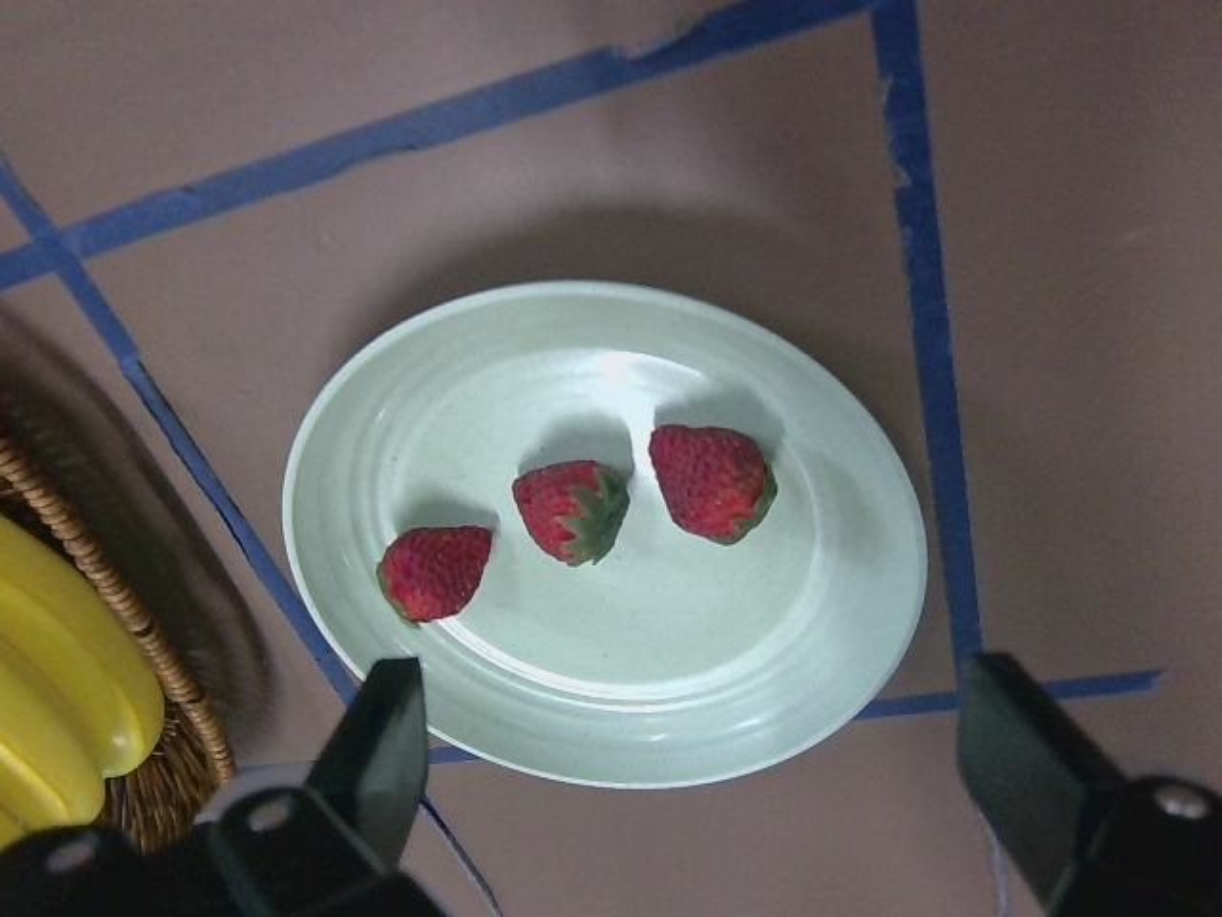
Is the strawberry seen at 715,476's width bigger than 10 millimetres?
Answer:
yes
